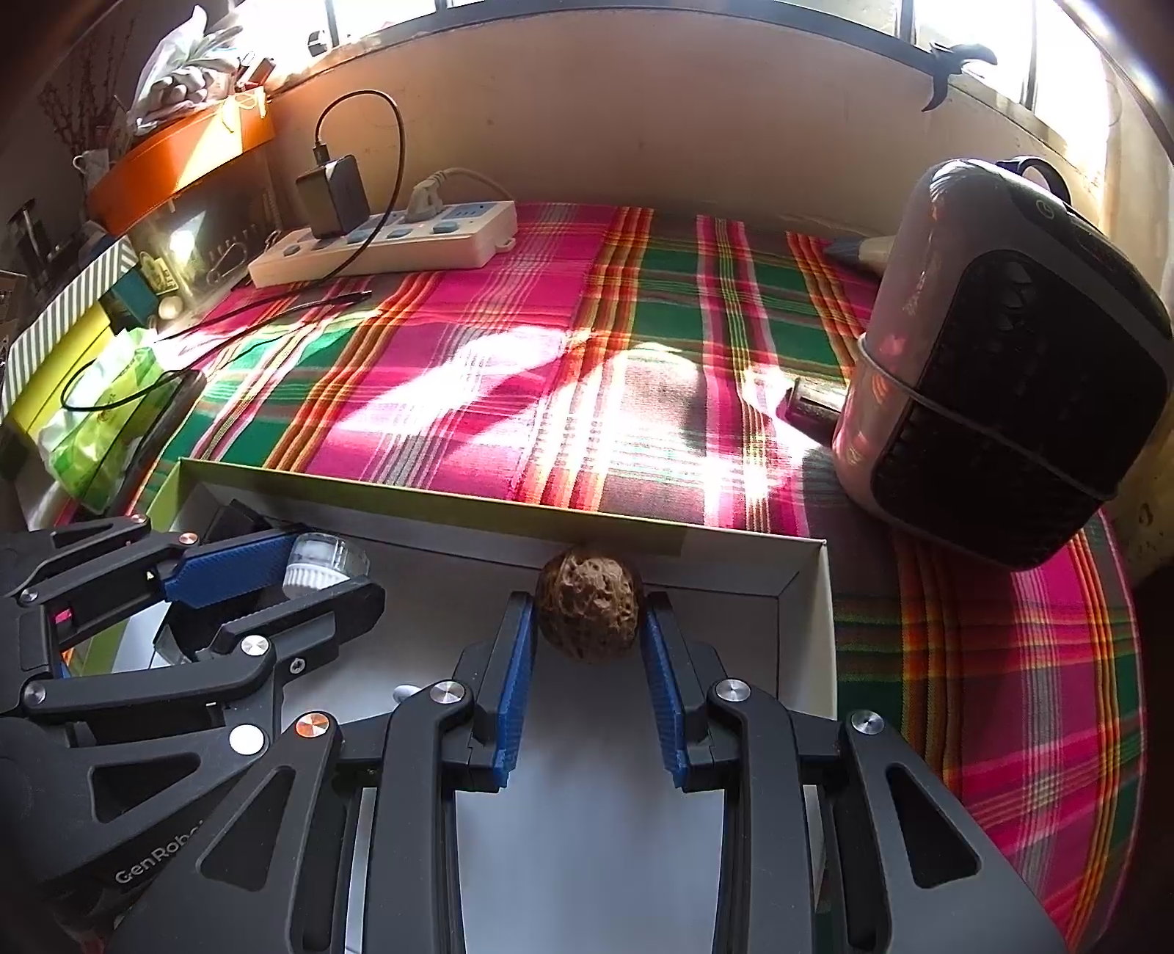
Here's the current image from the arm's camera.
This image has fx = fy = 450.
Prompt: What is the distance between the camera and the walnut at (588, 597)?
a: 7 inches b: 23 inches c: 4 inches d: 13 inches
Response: c

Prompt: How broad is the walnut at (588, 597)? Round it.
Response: 1 inch.

